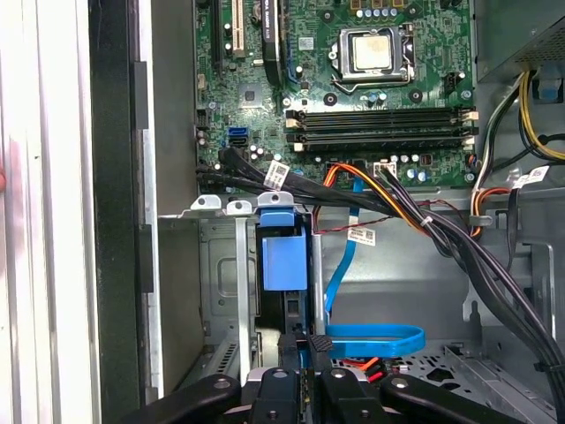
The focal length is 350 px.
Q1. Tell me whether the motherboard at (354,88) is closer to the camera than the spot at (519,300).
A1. Nope

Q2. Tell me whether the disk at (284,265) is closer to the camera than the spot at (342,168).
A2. Yep

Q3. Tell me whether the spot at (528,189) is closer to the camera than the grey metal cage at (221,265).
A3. Yep

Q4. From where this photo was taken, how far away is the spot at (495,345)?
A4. The spot at (495,345) sits about 11.4 inches away.

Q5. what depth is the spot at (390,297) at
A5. Looks like 12.8 inches.

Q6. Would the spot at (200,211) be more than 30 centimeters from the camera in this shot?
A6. Nope

